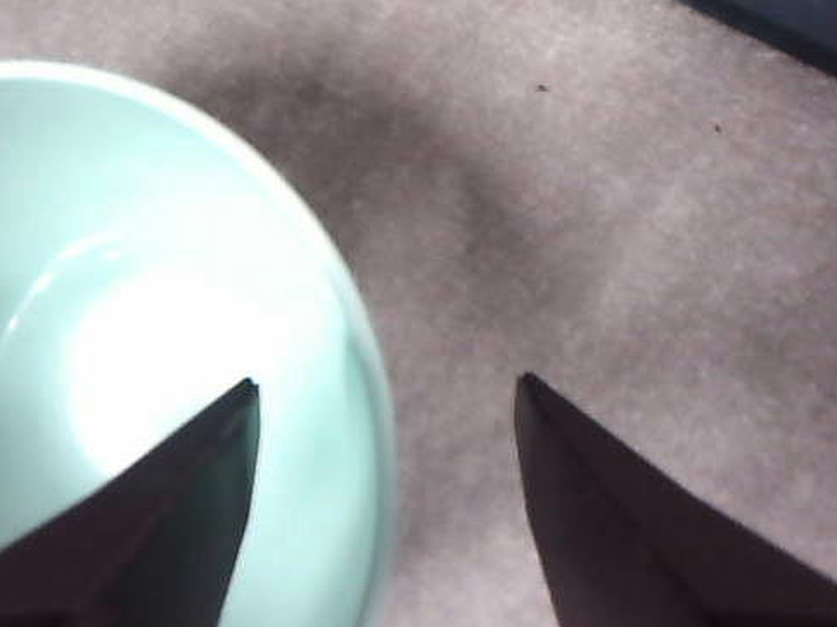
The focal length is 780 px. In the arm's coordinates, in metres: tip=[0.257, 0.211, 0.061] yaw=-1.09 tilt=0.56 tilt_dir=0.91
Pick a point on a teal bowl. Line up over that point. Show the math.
Teal bowl: pixel (64, 259)
Spot straight below the gripper: (390, 402)
Gap right in the picture ≈ -0.074 m
Gap up in the picture ≈ 0.024 m
Picture right, in the arm's axes = (cos(yaw), sin(yaw)) = (cos(-1.09), sin(-1.09)) = (0.462, -0.887)
Picture up, in the arm's axes = (-sin(yaw), cos(yaw)) = (0.887, 0.462)
Move = gap right × picture right + gap up × picture up = -0.074 × (0.462, -0.887) + 0.024 × (0.887, 0.462) = (-0.013, 0.077) m
New position = tip + move = (0.257, 0.211) + (-0.013, 0.077) = (0.244, 0.288) m
Length of the move = √((-0.013)² + 0.077²) = 0.078 m
Lined up before the move (within 0.02 m)? 0.078 ≥ 0.02, so no
